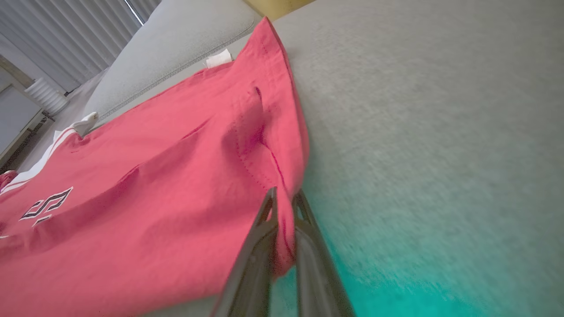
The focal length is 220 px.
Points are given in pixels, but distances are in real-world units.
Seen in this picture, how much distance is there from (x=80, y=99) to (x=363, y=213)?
3491 millimetres

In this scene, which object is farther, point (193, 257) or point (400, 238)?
point (193, 257)

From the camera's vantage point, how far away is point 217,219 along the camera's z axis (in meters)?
0.119

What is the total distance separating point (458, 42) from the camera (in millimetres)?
134

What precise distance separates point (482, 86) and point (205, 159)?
16.3cm

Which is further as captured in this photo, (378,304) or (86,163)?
(86,163)

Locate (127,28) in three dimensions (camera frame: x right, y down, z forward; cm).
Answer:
(-209.4, -199.4, 283.0)

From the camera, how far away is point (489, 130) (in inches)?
3.83

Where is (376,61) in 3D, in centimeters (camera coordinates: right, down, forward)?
(6.5, -8.0, 14.9)

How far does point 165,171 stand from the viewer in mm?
163

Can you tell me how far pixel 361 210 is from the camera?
9.8 centimetres

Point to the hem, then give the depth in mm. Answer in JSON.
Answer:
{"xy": [265, 145], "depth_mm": 136}

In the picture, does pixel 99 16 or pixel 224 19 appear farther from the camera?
pixel 99 16

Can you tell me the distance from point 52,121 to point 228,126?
11.529ft

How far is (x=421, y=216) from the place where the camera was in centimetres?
8.9

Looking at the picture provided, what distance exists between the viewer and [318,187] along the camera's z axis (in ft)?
0.365

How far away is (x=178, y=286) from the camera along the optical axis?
10.8 cm

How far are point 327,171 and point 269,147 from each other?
39 mm
